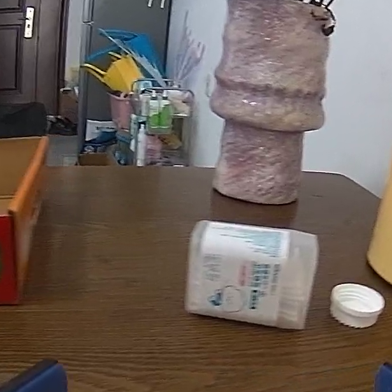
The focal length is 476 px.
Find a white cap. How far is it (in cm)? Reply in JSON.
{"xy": [357, 304], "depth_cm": 34.5}
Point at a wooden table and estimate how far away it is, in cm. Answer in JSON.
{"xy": [157, 366], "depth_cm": 28.4}
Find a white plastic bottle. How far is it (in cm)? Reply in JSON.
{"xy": [252, 273], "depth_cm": 31.0}
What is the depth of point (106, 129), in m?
2.801
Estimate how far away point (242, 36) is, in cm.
48.4
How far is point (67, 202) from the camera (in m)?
0.506
